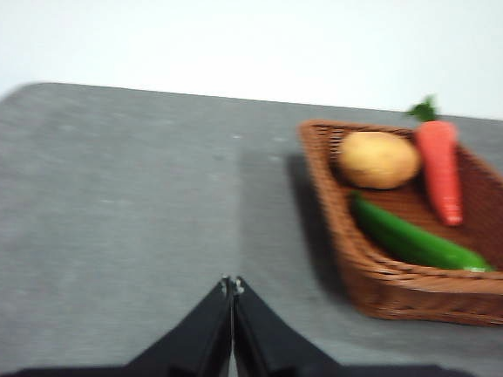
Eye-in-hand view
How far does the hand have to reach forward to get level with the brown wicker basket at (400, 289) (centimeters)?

Approximately 9.1 centimeters

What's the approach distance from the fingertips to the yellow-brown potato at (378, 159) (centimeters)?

Approximately 28.6 centimeters

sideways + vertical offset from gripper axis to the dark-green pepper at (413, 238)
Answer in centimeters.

Right by 14.6 centimeters / down by 6.2 centimeters

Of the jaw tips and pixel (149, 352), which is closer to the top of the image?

The jaw tips

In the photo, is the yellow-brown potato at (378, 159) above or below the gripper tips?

Above

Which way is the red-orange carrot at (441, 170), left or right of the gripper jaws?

Right

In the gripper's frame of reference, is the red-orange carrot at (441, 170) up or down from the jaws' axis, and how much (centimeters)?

Down by 3.5 centimeters

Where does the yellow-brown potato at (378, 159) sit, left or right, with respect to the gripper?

Right

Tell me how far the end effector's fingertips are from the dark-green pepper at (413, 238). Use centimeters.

Approximately 23.7 centimeters

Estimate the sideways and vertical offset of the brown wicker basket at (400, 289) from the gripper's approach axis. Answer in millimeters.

Right by 100 millimeters / down by 56 millimeters

